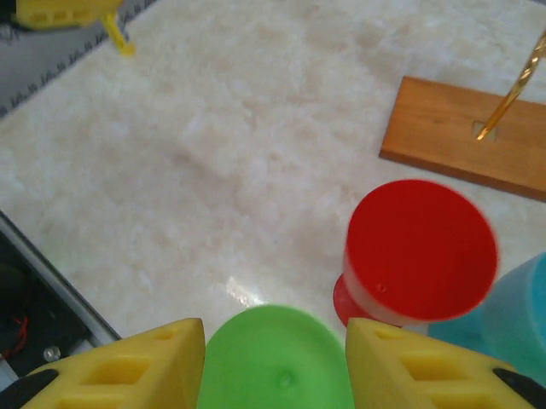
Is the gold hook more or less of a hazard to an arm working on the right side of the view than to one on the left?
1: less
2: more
2
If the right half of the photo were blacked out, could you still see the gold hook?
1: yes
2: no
2
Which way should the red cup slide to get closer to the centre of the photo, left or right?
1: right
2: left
2
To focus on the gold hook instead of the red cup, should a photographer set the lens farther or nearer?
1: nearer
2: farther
2
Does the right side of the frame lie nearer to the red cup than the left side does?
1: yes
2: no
1
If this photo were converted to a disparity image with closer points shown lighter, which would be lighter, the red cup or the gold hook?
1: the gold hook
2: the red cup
2
